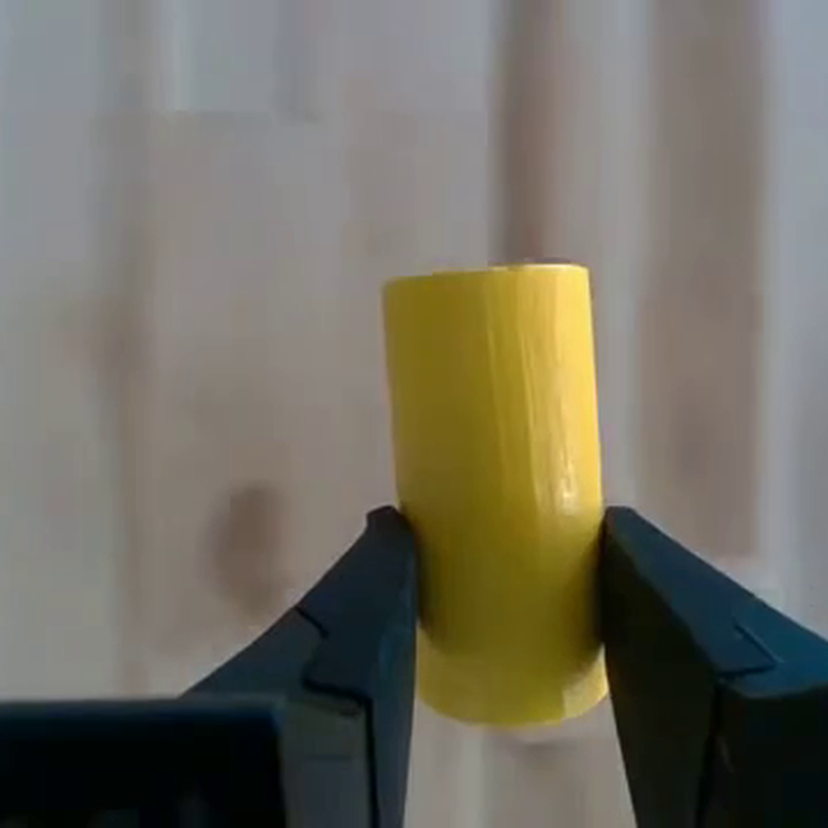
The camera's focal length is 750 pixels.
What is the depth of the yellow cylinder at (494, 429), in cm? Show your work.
Actual span ≈ 5.6 cm
Edges: (484, 269), (514, 726)
Apparent span = √((514 − 484)² + (726 − 269)²) = 458 px
Distance from the camera = focal length × actual span ÷ apparent span = 750 × 5.6 ÷ 458 = 9.2 cm
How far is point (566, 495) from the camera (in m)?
0.091
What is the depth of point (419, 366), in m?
0.093
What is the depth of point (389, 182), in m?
0.197
